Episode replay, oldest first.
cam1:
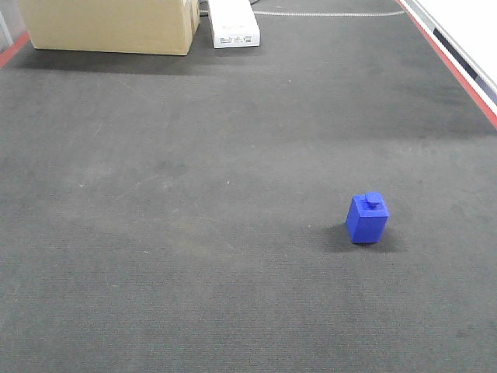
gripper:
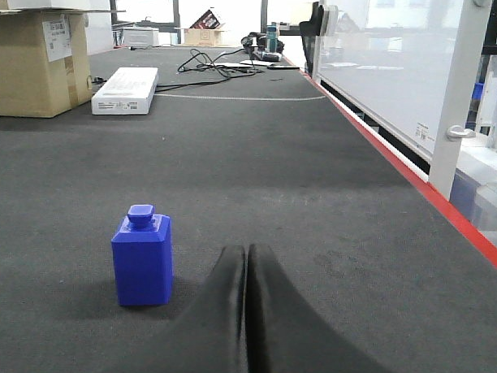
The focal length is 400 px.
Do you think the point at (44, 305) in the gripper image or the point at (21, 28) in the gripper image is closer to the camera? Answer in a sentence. The point at (44, 305) in the gripper image is closer to the camera.
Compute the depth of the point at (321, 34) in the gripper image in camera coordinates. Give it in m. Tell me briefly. About 1.638 m.
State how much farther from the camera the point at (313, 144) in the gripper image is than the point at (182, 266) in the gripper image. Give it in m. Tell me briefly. Roughly 0.423 m farther from the camera.
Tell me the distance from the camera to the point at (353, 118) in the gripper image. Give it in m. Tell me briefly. I'd estimate 1.072 m.
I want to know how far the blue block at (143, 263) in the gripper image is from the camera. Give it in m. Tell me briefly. Looks like 0.356 m.
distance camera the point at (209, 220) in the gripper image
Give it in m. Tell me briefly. Approximately 0.528 m.
